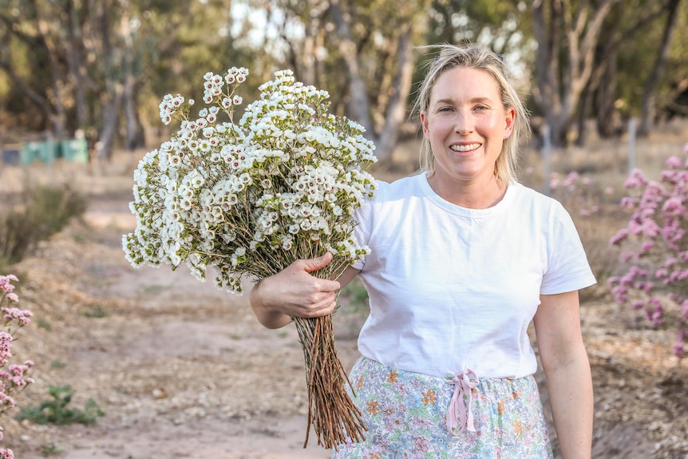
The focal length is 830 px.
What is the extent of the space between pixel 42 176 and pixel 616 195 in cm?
1179

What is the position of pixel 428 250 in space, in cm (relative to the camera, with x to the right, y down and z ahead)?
(20, 5, 200)

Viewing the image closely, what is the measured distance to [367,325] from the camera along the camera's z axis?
2.09 m

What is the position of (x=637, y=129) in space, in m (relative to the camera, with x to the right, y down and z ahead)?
(8.93, -3.04, 25.22)

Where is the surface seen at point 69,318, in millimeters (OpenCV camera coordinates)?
(-2573, 837, 7754)

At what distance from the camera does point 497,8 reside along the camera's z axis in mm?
23344

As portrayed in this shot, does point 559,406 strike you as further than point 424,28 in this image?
No

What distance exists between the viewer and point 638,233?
16.3 feet

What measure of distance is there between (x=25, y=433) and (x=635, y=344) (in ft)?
14.0

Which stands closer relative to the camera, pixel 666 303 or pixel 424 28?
pixel 666 303

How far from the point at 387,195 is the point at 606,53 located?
23.4 metres

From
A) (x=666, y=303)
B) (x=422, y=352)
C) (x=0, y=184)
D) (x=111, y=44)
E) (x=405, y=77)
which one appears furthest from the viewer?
(x=111, y=44)

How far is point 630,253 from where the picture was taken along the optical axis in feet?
18.3

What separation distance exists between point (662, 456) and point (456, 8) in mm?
24901

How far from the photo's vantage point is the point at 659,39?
91.6 ft

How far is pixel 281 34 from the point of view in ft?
84.3

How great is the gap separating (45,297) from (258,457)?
426 cm

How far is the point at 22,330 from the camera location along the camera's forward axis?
21.6 feet

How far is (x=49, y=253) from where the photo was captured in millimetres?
10719

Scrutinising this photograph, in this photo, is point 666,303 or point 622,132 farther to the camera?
point 622,132

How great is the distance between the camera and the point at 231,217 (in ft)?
6.33

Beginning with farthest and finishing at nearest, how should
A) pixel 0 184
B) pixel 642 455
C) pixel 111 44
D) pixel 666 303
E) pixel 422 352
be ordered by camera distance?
pixel 111 44, pixel 0 184, pixel 666 303, pixel 642 455, pixel 422 352

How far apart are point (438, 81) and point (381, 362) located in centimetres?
70
